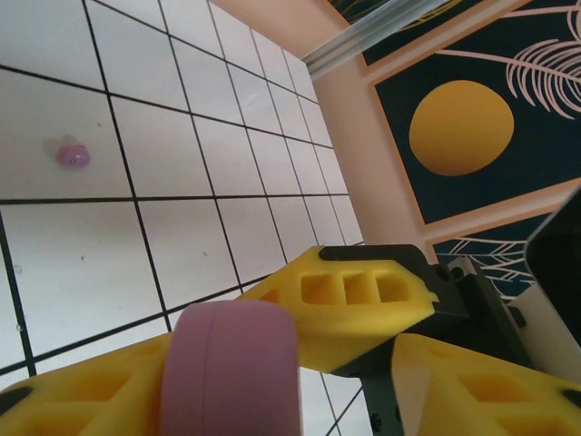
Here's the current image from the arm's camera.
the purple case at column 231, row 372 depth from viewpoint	6.6 cm.
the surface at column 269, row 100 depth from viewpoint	57.0 cm.
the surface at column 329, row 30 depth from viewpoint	71.0 cm.
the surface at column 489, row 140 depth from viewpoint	65.4 cm.
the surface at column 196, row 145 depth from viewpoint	39.4 cm.
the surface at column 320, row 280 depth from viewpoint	11.0 cm.
